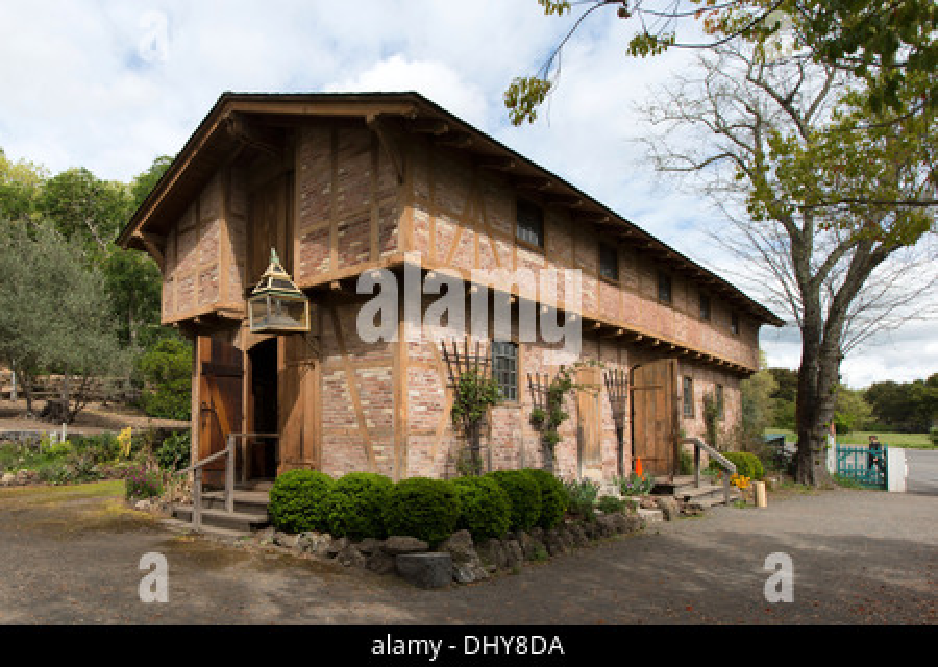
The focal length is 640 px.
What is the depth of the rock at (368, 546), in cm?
826.6
